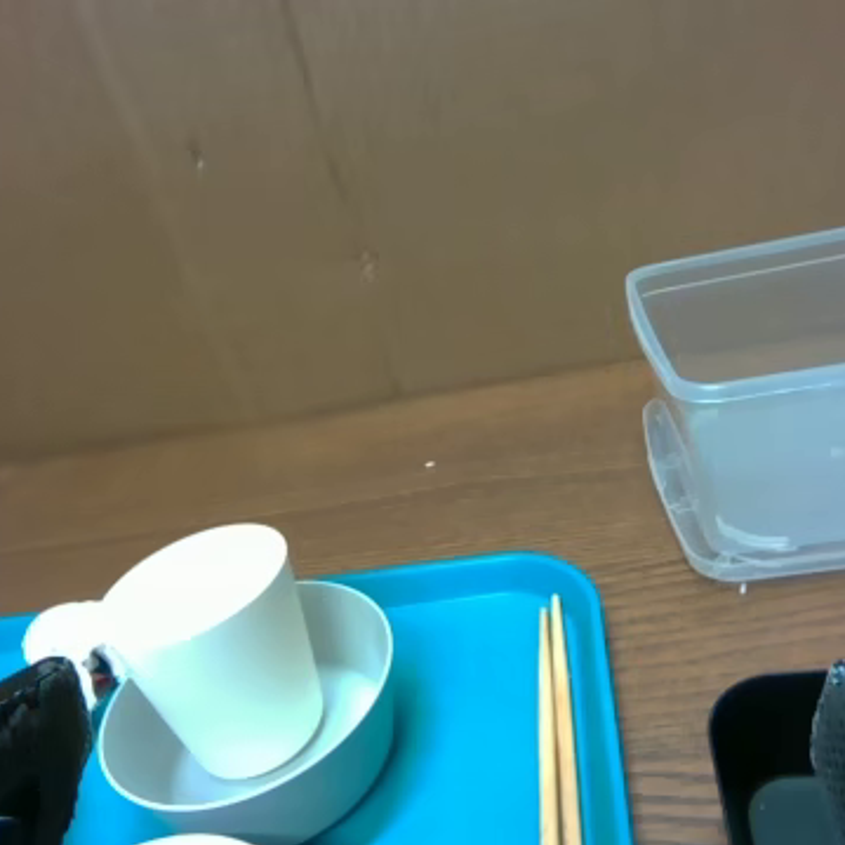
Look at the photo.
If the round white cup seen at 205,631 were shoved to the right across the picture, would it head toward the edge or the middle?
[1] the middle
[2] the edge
1
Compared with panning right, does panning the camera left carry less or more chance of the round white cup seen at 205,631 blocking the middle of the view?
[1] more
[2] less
1
